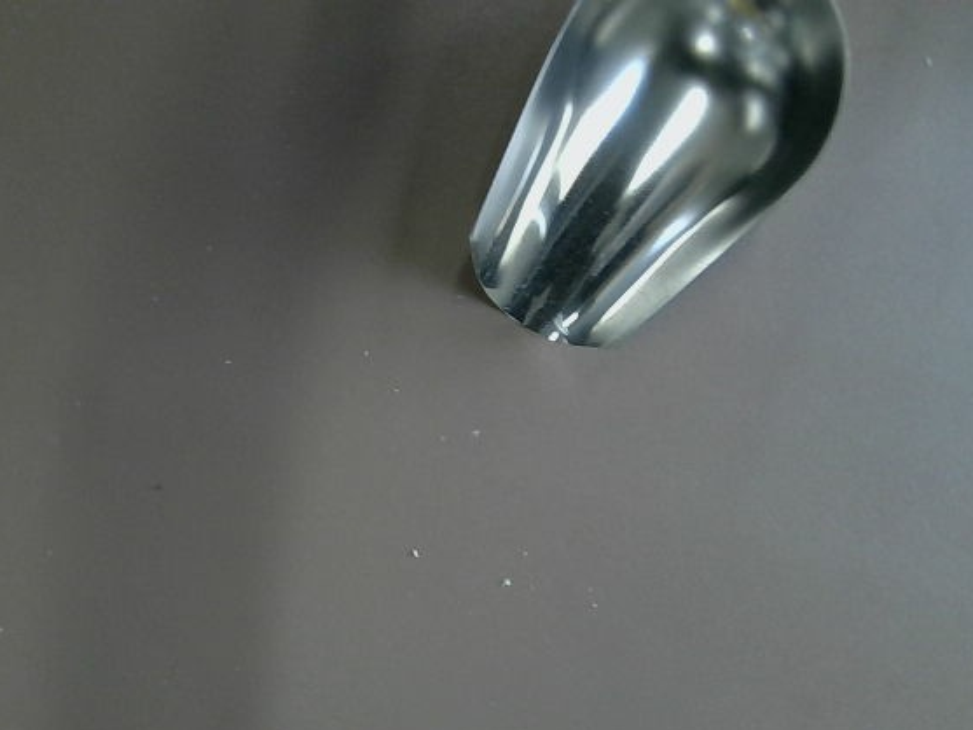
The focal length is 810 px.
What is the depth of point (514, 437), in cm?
32.6
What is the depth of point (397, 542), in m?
0.329
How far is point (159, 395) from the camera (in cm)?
31.8
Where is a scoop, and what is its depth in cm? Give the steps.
Position in the image: (676, 114)
Endpoints: (529, 97), (769, 206)
Span in the image = √((769 − 529)² + (206 − 97)²) = 264 px
Actual span ≈ 9.4 cm
Depth = focal length × actual span ÷ span in the image = 810 × 9.4 ÷ 264 = 28.8 cm
